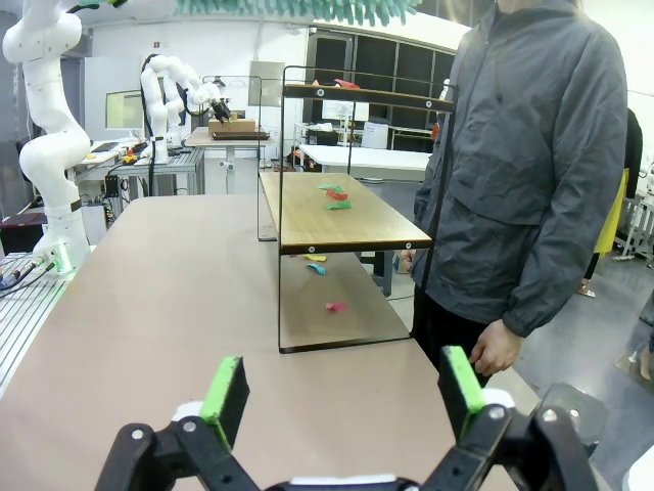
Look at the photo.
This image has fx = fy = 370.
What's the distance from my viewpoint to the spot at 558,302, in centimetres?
45.3 cm
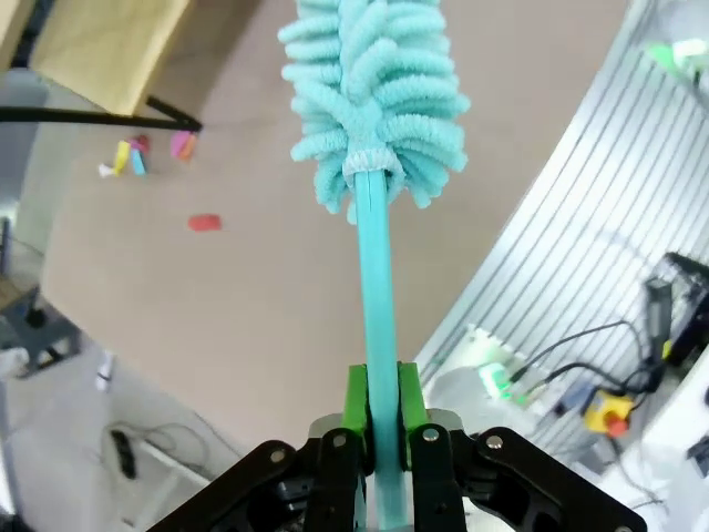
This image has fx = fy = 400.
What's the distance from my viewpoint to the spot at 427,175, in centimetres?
12.3 cm
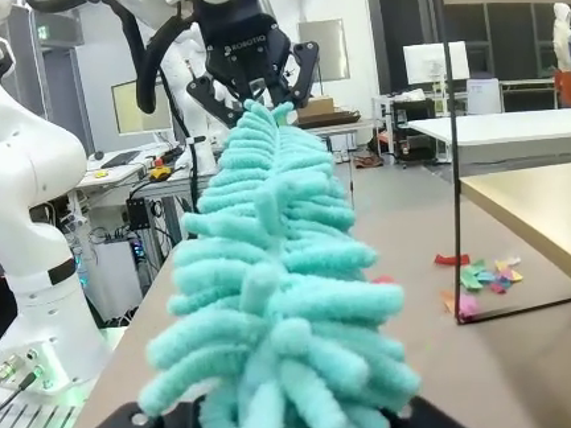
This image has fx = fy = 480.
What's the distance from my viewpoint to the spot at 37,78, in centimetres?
485.6 cm
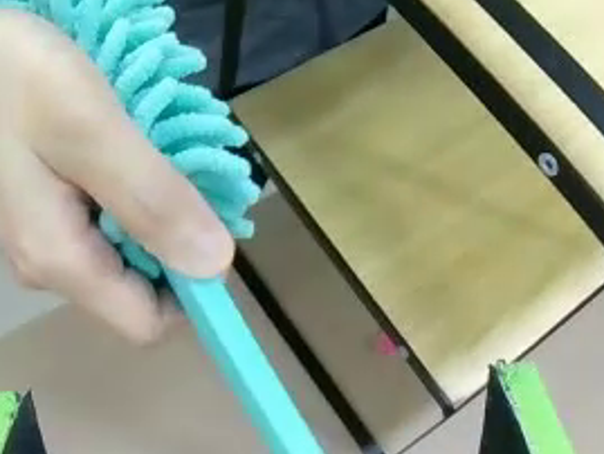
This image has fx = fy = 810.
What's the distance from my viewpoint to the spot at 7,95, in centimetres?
21.8 cm
